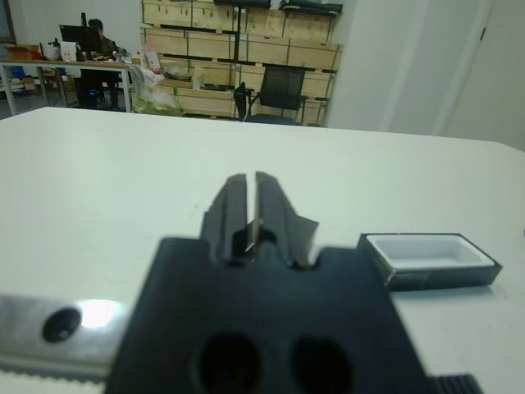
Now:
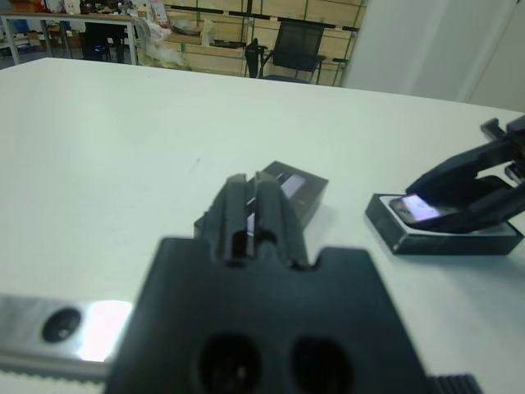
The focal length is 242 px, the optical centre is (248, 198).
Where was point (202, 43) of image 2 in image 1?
[193, 87]
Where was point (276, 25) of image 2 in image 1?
[261, 70]
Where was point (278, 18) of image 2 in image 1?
[263, 64]
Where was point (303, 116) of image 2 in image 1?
[291, 157]
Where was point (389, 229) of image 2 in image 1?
[377, 267]
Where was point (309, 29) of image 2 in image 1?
[291, 72]
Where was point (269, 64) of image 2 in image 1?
[256, 104]
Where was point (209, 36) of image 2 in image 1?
[200, 80]
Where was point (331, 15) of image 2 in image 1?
[311, 60]
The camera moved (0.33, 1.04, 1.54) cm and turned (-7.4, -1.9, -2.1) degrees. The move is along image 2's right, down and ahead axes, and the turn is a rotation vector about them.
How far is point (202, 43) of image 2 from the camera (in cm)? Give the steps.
In image 1: (193, 87)
Lens distortion: small
Corrected for the turn = (193, 87) rotated by (7.4, 1.9, 2.1) degrees = (203, 46)
Shift in y = 46 - 43 = 3 px, too small to triangulate
Estimated depth ~ 241.4 cm
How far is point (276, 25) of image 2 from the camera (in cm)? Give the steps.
In image 1: (261, 70)
Lens distortion: small
Corrected for the turn = (261, 70) rotated by (7.4, 1.9, 2.1) degrees = (276, 27)
Shift in y = 27 - 25 = 2 px, too small to triangulate
Estimated depth ~ 241.5 cm
